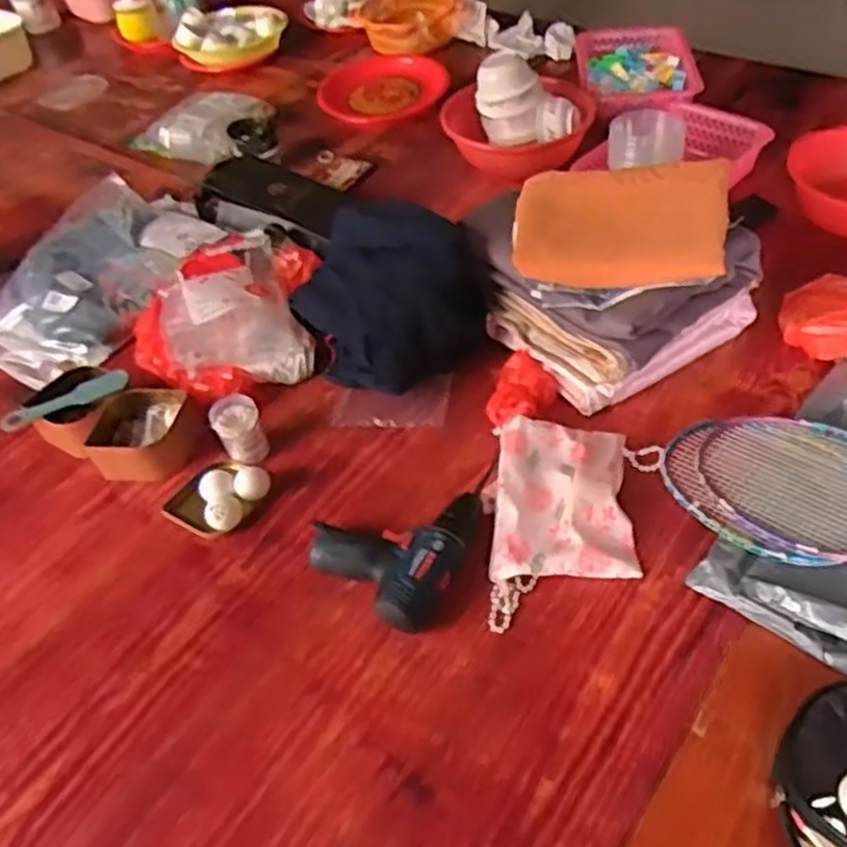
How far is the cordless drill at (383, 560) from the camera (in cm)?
87.6
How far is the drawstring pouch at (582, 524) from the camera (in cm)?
89.1
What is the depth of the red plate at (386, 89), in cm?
163.3
